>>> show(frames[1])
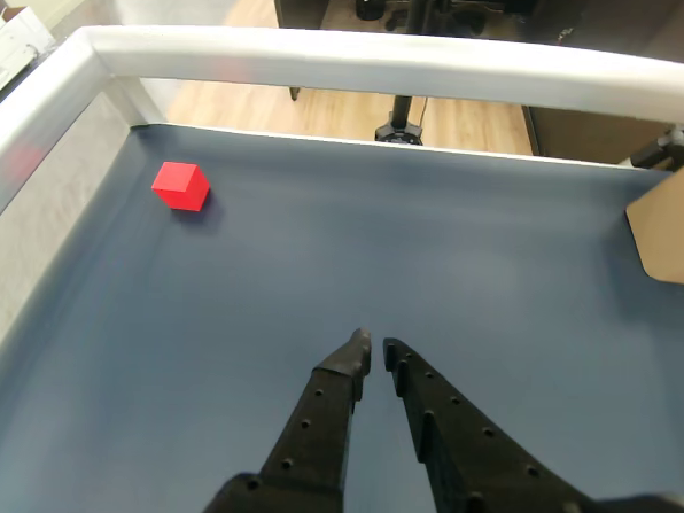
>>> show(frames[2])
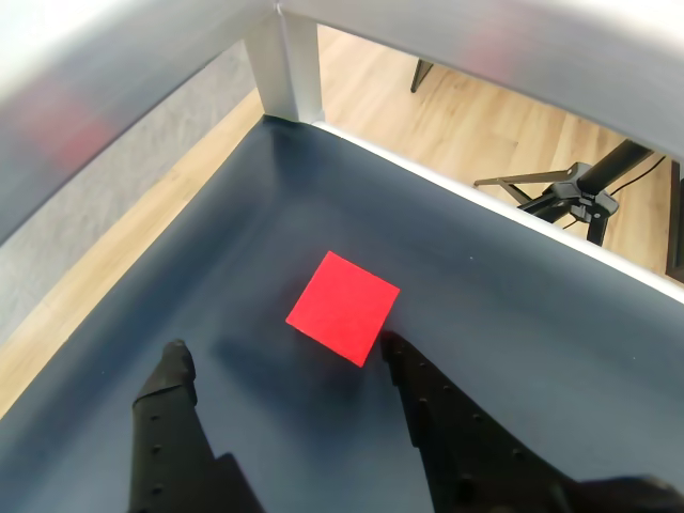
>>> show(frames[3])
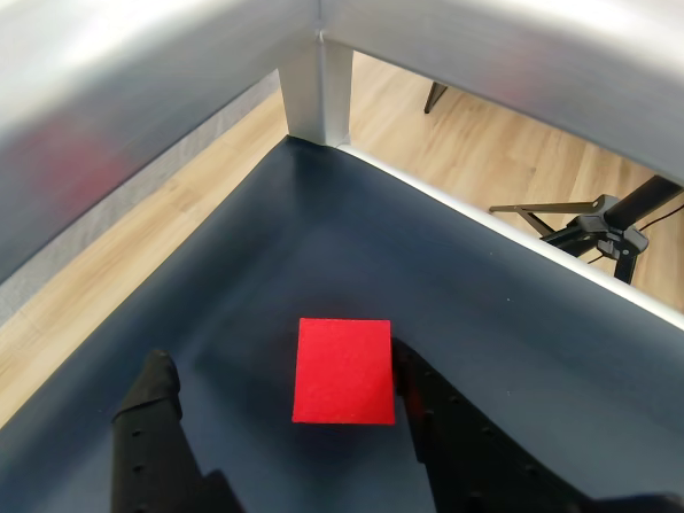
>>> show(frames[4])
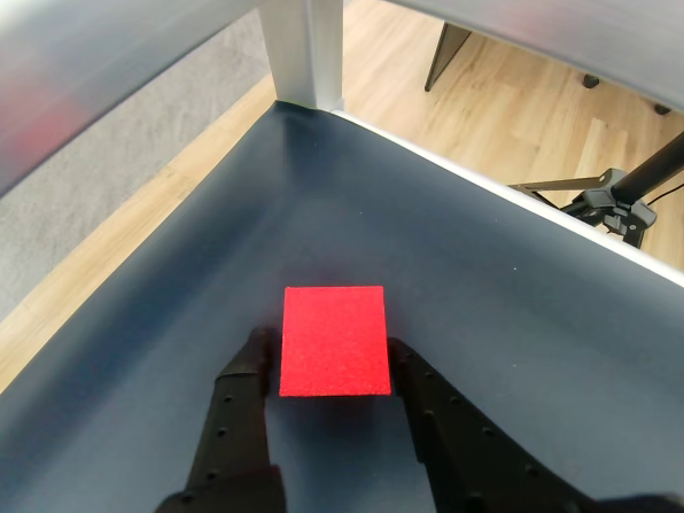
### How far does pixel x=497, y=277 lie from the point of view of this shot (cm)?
Approx. 17.4 centimetres.

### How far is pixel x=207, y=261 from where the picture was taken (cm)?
Approx. 17.4 centimetres.

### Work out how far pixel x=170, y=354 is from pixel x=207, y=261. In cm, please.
Approx. 4.2 centimetres.

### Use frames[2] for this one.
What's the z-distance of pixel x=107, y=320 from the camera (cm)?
Approx. 16.5 centimetres.

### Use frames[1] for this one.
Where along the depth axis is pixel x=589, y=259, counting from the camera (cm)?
Approx. 29.4 centimetres.

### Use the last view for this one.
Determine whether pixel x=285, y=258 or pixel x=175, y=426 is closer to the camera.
Pixel x=175, y=426.

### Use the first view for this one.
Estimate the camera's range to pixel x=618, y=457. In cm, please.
Approx. 23.1 centimetres.

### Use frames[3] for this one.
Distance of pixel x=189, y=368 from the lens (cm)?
Approx. 15.7 centimetres.

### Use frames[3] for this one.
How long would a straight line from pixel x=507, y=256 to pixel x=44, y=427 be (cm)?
Approx. 20.2 centimetres.

